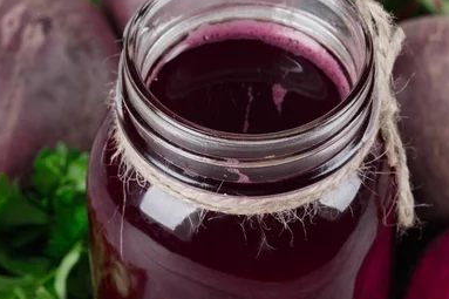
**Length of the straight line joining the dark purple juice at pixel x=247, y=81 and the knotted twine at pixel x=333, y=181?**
Roughly 3.9 cm in a straight line.

